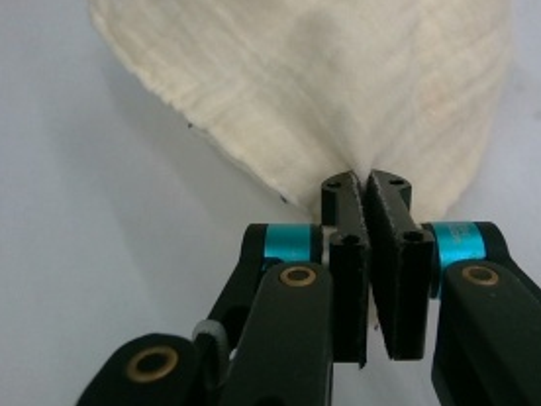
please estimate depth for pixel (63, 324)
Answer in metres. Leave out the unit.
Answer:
0.144
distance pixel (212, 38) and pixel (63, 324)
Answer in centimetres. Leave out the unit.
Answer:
10.6
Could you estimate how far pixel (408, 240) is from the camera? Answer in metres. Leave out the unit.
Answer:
0.076
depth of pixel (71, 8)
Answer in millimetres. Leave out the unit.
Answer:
221
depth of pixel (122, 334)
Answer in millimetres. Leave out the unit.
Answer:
138
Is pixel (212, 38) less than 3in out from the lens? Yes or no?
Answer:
No
